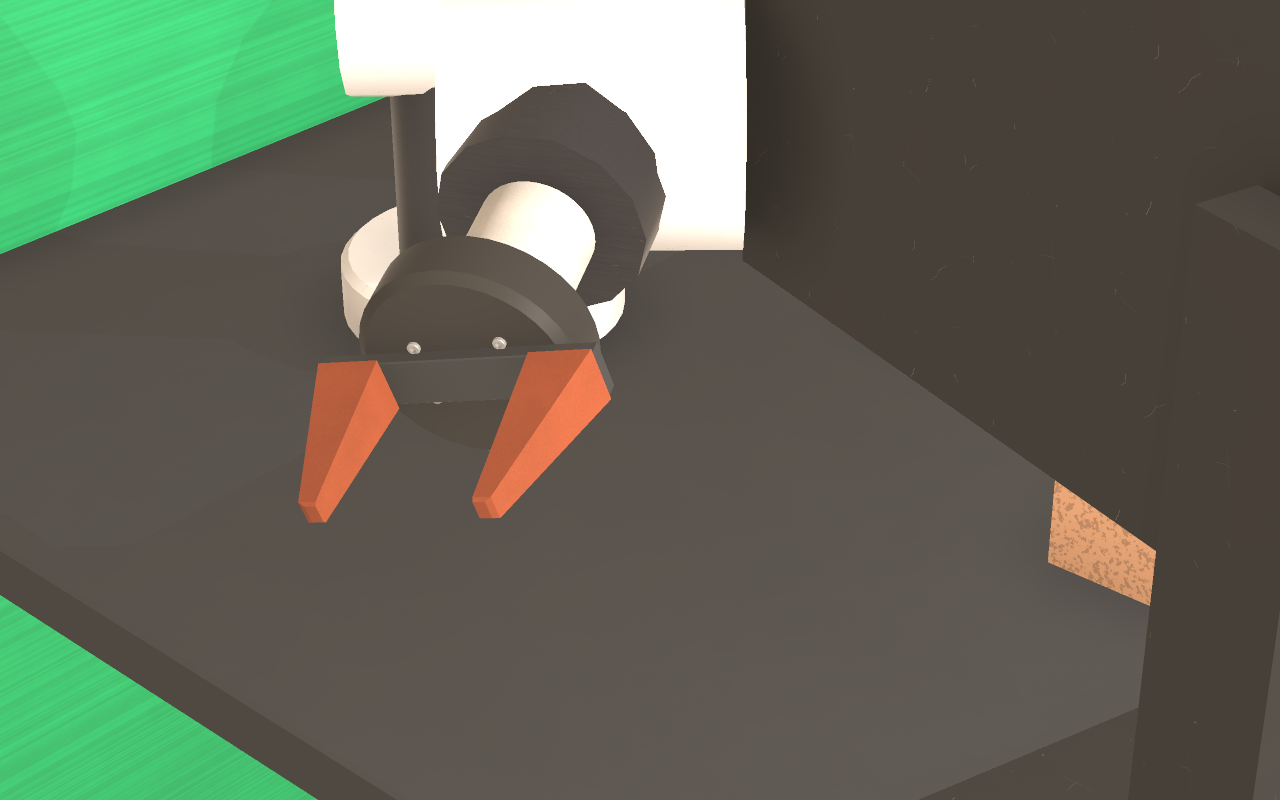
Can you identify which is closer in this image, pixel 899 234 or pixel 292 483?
pixel 899 234

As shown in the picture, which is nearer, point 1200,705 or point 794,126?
point 1200,705

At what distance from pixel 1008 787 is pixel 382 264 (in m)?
0.463

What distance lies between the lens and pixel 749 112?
1021mm

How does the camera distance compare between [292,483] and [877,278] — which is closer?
[877,278]

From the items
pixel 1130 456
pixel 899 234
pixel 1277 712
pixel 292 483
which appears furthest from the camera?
pixel 292 483

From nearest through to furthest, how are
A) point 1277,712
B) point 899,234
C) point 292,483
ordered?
1. point 1277,712
2. point 899,234
3. point 292,483

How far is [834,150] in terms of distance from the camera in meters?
0.975

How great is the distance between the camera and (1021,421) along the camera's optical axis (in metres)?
0.917

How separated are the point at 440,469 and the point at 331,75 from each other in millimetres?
404

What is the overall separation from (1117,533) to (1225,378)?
30.2 cm

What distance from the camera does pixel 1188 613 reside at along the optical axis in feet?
2.691

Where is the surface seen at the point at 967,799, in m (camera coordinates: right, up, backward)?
(0.121, -0.148, -0.947)

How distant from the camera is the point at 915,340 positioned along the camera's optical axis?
963 millimetres

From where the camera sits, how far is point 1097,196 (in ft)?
2.773

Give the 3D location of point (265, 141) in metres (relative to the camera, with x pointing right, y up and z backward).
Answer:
(-0.215, 0.149, -1.474)

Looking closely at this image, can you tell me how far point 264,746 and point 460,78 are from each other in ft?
0.911

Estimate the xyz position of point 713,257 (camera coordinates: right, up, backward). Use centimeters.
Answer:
(3.9, 7.5, -134.9)

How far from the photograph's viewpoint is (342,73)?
1.187m

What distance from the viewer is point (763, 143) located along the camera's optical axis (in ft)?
3.342

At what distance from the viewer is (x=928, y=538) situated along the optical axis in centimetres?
111.6

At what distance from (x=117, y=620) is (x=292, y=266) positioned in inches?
12.63

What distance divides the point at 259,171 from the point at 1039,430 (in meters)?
0.658
